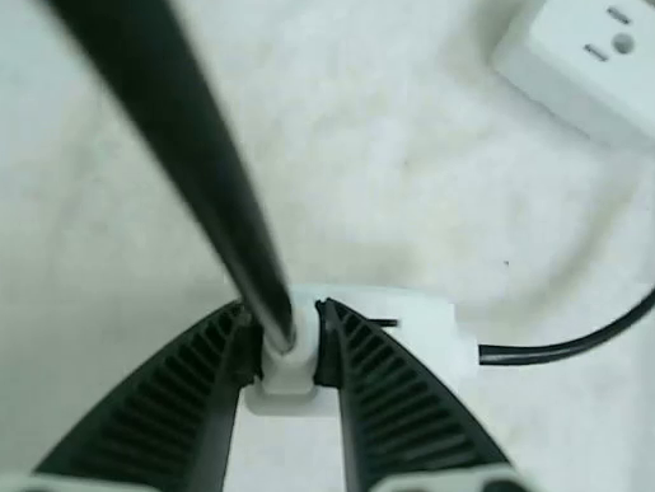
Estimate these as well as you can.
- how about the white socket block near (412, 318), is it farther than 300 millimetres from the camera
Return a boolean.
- False
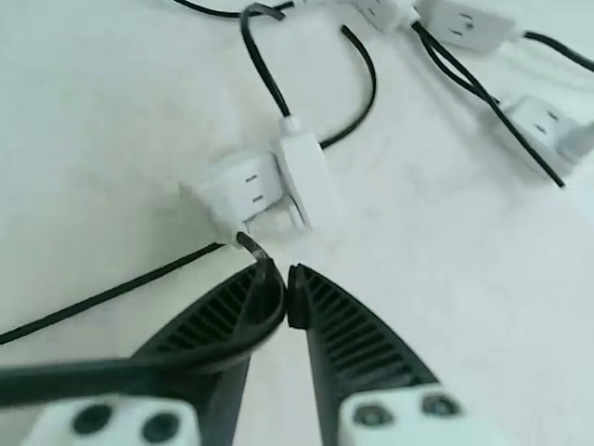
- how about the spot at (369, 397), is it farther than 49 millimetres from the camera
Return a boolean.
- True
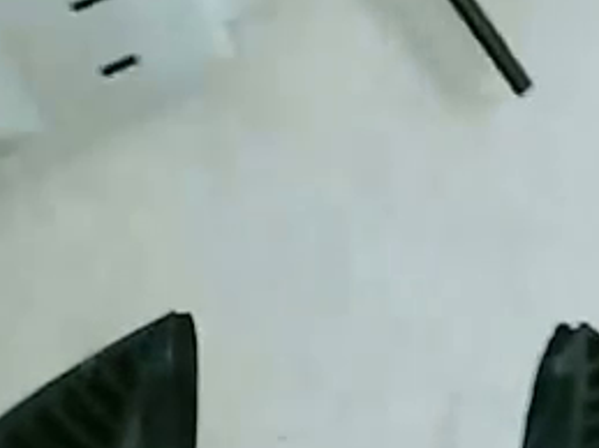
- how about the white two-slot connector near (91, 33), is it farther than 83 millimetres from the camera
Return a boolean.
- True
